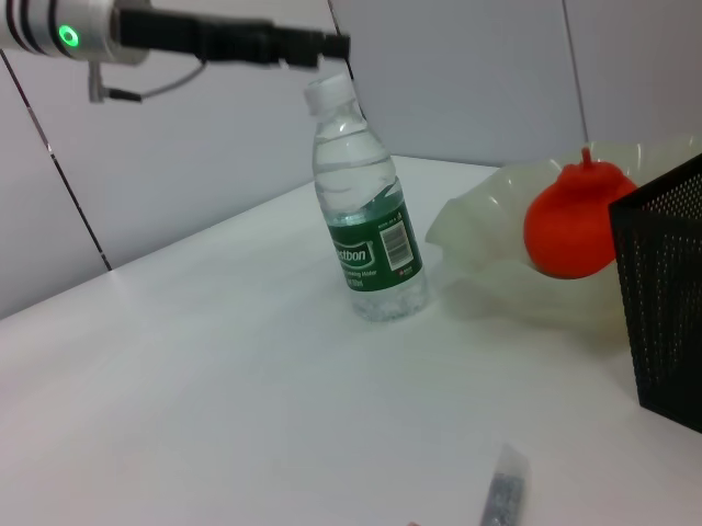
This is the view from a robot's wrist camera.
Q1. From where this photo was taken, how far away is the spot at column 48, row 186? (in cm) Digits only.
A1. 80.0

Q2. Quick one: the spot at column 598, row 453 nearer the lens than the spot at column 535, row 304? Answer yes or no.
A2. yes

Q3. In three-dimensional space, how far apart are the orange near column 576, row 226 and the bottle near column 366, row 219? (in cm) Digits only.
A3. 14.1

Q4. which is deeper the spot at column 19, row 377 or the spot at column 66, row 465
A4. spot at column 19, row 377

Q5. Pick the nearer of the spot at column 324, row 349 and the spot at column 241, row 270.
A5. spot at column 324, row 349

Q6. Depth to the orange near column 576, row 226, please. (in cm) Digits only.
A6. 44.8

Q7. What's the camera's distance to the bottle near column 366, row 219? (in cm) Digits only.
A7. 46.0

